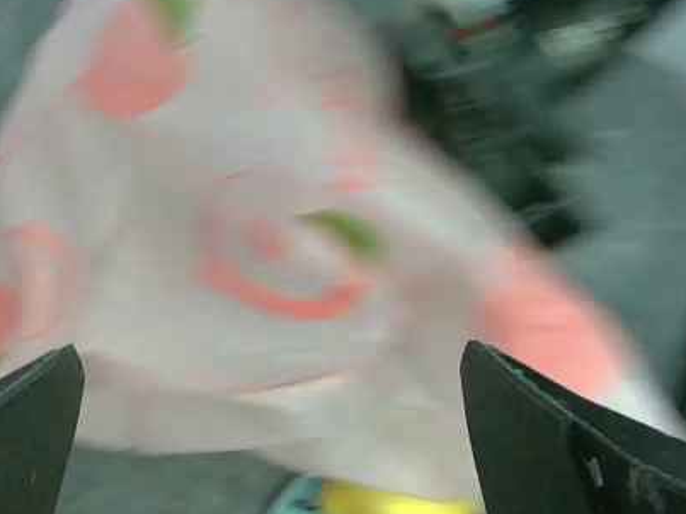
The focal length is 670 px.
### What's the distance to the bag @ (234, 206) from the camera position, in cm? No need to be exact.
30 centimetres

### What's the distance to point (533, 385) from the camera position, in cm? No need to be exact.
12 centimetres

### What's the distance to point (440, 188) from the camera position, in cm? No need to be exact.
29 centimetres

### What's the distance to point (237, 254) from the camera position, in cm? No need to be exact.
30 centimetres

### What's the distance to point (155, 424) from the camera position, in cm? No need to be exact.
33 centimetres

### What's the distance to point (494, 504) from the camera position, in cm? No need to be exact.
13 centimetres

### How long would a straight line from point (290, 179) to the bag @ (234, 206) be, in cm? No need to be exact.
3 centimetres

### distance from camera to point (290, 179), in cm? No need to be exact.
29 centimetres

